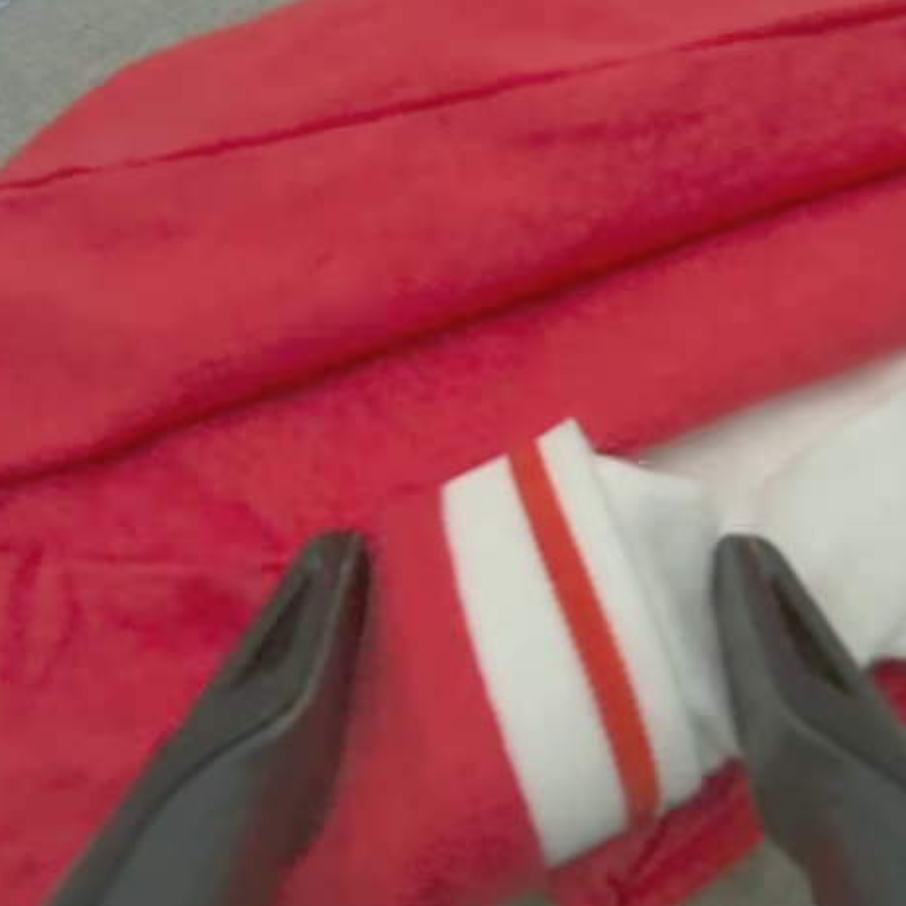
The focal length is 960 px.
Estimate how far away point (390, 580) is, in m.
0.10
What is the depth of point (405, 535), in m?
0.10
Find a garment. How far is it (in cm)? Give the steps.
Position in the image: (796, 93)
Edge pixels: (271, 17), (675, 897)
Size in the image = √((675 − 271)² + (897 − 17)²) = 968 px
Physical size ≈ 12.4 cm
Distance = focal length × physical size / size in the image = 960 × 12.4 / 968 = 12.3 cm
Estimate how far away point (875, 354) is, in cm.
11.1
